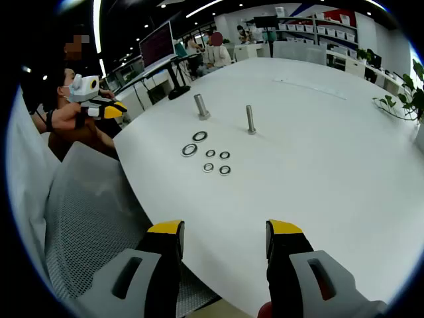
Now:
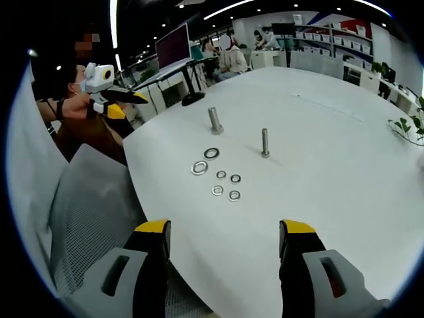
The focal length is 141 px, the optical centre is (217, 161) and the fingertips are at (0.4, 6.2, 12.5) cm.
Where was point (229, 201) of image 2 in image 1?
[220, 176]
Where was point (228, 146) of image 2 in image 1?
[215, 128]
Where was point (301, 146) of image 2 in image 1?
[286, 123]
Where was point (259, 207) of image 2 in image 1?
[249, 180]
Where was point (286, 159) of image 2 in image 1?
[273, 135]
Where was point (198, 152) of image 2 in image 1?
[187, 137]
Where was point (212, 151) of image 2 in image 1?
[201, 134]
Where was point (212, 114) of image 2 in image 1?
[199, 100]
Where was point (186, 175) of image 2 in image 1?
[177, 159]
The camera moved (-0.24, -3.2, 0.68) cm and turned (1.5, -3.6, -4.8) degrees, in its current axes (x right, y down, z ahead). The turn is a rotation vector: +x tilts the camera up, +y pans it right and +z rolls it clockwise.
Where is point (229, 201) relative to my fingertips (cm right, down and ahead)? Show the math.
Match in image 1: (220, 176)
Lens distortion: small
With the camera's turn undone = (220, 176) rotated by (-1.5, 3.6, 4.8) degrees = (227, 180)
Disparity in y = 180 − 201 = -21 px
Pixels from centre = 180 − 161 = 19 px
Depth = (focal length × move down − pixels from centre × move ahead) ÷ disparity = (141 × (-3.2) − 19 × 0.68) ÷ (-21) = (-451.2 − 12.92) ÷ (-21) = -464.12 ÷ (-21) = 22.1 cm
Right of the camera ≈ 1.9 cm
Down from the camera ≈ 6.5 cm
Offset = (right, down, depth) − fingertips = (1.9, 6.5, 22.1) − (0.4, 6.2, 12.5) = (1.5, 0.3, 9.6) cm
If I closed now, would that point be between the fingertips? no
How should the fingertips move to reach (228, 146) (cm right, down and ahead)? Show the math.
Match in image 1: (215, 128)
Lens distortion: small
With the camera's turn undone = (215, 128) rotated by (-1.5, 3.6, 4.8) degrees = (226, 132)
Disparity in y = 132 − 146 = -14 px
Pixels from centre = 132 − 161 = -29 px
Depth = (focal length × move down − pixels from centre × move ahead) ÷ disparity = (141 × (-3.2) − (-29) × 0.68) ÷ (-14) = (-451.2 − (-19.72)) ÷ (-14) = -431.48 ÷ (-14) = 30.8 cm
Right of the camera = (x − centre x) × depth ÷ focal length = (228 − 217) × 30.8 ÷ 141 = 2.4 cm
Down from the camera = (y − centre y) × depth ÷ focal length = (146 − 161) × 30.8 ÷ 141 = -3.3 cm
Offset = (right, down, depth) − fingertips = (2.4, -3.3, 30.8) − (0.4, 6.2, 12.5) = (2.0, -9.5, 18.3) cm
If I closed now, would that point be between the fingertips? no
